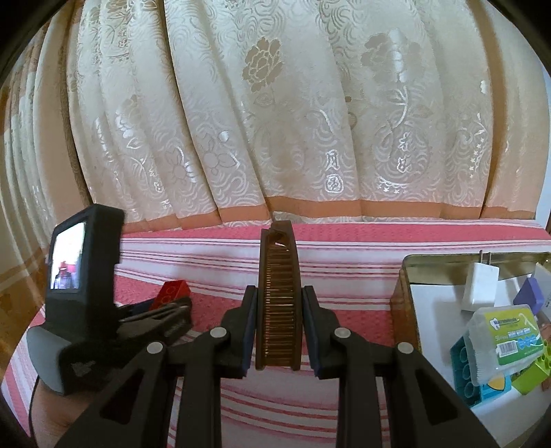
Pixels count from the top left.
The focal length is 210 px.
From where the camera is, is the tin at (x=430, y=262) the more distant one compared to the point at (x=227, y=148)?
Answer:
no
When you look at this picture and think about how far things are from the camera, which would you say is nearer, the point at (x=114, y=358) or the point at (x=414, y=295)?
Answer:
the point at (x=114, y=358)
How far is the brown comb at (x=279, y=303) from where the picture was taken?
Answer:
0.113 m
